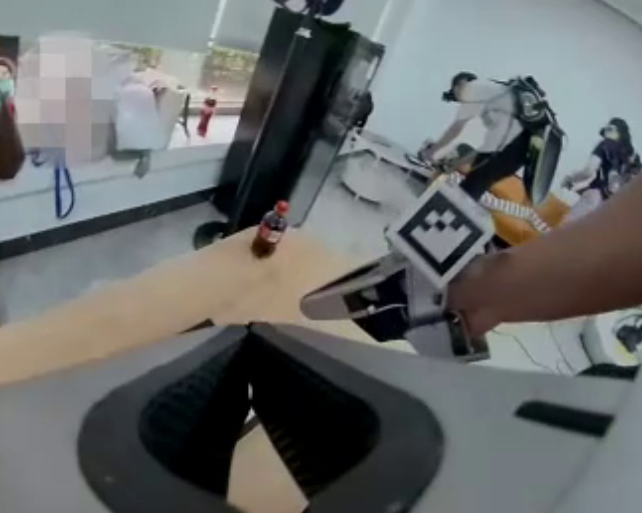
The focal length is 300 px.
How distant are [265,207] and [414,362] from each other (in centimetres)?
135.2

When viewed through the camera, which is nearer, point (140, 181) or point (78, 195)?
point (78, 195)

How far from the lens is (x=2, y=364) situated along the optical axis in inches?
11.99

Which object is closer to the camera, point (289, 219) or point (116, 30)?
point (116, 30)

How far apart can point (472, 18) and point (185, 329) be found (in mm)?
3730

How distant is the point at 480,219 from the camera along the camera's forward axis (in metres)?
0.24

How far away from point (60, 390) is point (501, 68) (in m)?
3.83

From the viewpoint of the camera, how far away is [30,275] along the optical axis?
2.523 ft

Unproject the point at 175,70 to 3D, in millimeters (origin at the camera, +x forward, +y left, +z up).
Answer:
(1156, 692, 900)

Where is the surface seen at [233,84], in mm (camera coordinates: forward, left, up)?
(1471, 474, 978)

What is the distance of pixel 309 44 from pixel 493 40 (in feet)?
9.60

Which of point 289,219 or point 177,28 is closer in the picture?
point 177,28

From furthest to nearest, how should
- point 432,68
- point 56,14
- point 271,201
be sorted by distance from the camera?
1. point 432,68
2. point 271,201
3. point 56,14

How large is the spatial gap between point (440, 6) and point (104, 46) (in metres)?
3.38

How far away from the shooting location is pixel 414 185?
126.08 inches

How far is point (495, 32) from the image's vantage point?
2.50m

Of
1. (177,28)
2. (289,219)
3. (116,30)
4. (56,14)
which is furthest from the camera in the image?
(289,219)

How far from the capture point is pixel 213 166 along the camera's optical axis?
53.01 inches

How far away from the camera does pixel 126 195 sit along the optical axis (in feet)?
3.34

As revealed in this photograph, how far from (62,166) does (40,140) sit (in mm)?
112

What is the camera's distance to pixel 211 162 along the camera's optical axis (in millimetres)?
1318

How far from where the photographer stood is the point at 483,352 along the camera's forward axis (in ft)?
0.97

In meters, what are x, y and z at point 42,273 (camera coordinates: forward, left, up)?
(0.804, 0.960, -0.126)
